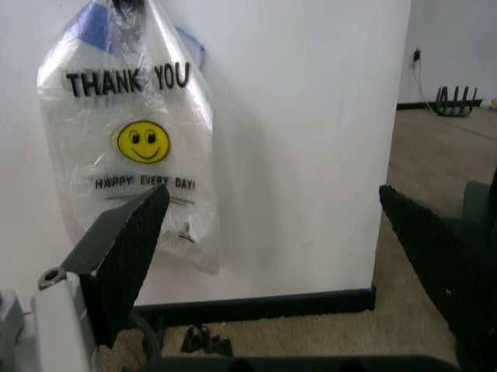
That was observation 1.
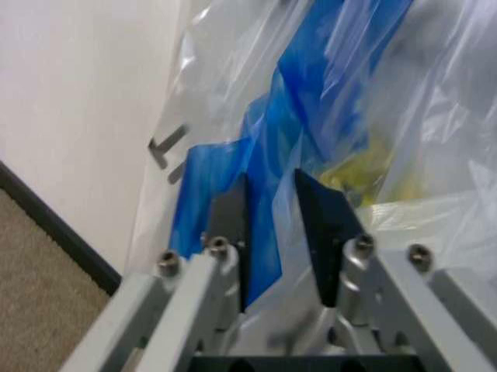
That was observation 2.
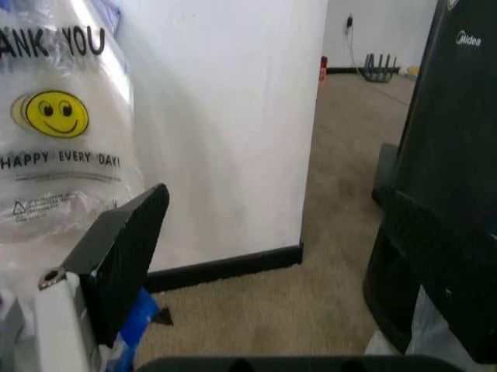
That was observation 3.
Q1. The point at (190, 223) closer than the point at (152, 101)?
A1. No

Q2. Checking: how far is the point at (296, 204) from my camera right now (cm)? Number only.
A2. 69.4

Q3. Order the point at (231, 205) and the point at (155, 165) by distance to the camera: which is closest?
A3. point at (155, 165)

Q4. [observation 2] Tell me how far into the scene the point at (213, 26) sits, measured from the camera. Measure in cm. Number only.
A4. 28.8

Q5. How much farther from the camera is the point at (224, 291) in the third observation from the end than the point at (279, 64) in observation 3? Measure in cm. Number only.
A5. 13.1

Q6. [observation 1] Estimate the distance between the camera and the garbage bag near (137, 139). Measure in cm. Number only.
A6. 47.6

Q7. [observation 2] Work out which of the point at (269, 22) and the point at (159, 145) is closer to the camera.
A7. point at (269, 22)

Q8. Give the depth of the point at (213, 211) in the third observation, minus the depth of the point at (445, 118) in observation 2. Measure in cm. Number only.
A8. 45.6

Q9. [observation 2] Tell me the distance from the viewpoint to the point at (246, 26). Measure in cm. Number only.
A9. 26.6

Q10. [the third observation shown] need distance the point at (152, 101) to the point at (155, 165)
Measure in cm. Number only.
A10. 10.5

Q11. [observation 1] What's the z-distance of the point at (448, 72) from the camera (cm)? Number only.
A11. 269.9

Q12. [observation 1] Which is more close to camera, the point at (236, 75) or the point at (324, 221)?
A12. point at (236, 75)

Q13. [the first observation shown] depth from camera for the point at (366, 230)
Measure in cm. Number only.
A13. 61.6

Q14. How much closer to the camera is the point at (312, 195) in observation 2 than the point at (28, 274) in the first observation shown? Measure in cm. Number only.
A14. 51.6

